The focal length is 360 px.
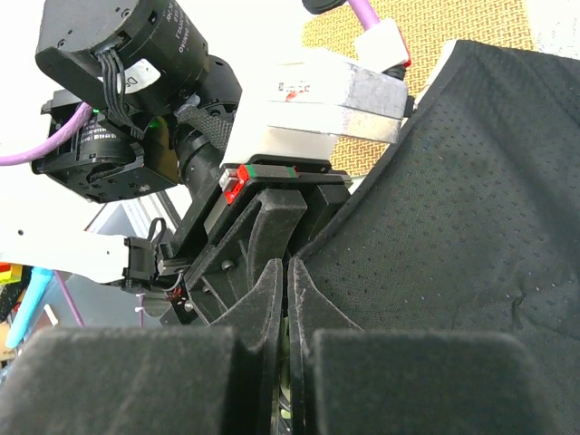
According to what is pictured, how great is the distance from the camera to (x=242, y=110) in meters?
0.147

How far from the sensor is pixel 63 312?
829 millimetres

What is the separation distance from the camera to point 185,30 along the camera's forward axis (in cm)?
17.4

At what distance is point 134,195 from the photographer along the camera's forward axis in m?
0.261

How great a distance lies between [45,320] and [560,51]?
111.6 centimetres

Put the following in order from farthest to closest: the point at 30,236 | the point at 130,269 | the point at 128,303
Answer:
1. the point at 128,303
2. the point at 130,269
3. the point at 30,236

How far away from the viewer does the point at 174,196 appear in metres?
0.730

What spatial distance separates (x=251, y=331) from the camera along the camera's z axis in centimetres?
7.8

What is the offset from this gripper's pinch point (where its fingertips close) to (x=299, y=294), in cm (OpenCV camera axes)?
(0.4, 0.2, -4.6)

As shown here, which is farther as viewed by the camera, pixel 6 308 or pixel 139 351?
pixel 6 308

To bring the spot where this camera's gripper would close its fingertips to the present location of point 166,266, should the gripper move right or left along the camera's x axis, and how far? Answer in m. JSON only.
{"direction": "left", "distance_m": 0.069}

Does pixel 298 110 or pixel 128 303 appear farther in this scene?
pixel 128 303

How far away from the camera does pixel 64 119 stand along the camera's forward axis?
24.5 centimetres

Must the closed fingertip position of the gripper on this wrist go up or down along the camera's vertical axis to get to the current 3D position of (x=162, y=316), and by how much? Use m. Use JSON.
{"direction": "down", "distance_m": 0.158}

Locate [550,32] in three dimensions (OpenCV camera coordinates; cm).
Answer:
(33.0, -24.0, 44.7)

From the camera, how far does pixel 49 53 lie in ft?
0.525

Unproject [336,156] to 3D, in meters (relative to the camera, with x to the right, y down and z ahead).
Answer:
(0.071, -0.100, 0.547)

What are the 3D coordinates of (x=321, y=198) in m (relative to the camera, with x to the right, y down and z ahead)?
(0.015, -0.011, 0.173)

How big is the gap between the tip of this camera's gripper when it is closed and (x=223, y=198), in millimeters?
46

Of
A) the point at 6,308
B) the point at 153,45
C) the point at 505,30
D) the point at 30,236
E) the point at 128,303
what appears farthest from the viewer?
the point at 6,308

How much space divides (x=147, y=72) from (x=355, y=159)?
39.7 cm

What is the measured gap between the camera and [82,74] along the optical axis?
17.1 cm

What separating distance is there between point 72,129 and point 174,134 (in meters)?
0.074

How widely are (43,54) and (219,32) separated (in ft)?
2.111

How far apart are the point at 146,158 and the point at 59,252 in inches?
12.31

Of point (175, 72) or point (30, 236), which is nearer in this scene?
point (175, 72)

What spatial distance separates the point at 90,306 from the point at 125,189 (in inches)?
25.90
